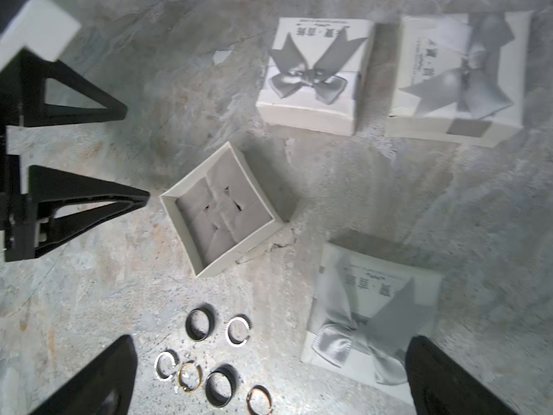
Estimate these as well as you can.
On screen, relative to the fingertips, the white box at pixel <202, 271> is higher.
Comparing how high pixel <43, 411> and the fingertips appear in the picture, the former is lower.
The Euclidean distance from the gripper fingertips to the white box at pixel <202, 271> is 118 mm.
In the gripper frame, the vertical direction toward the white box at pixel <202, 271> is down.
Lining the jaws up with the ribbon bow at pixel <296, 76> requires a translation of 20 mm to the right and 72 mm up.
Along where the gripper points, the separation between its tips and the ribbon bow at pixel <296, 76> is 157 mm.
